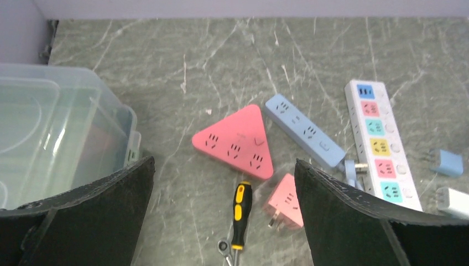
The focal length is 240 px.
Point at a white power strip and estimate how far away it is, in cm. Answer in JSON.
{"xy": [388, 182], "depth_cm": 41.3}
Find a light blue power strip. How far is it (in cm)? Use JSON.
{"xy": [303, 131], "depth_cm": 44.4}
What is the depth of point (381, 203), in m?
0.082
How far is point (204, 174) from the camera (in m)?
0.421
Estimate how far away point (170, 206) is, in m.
0.392
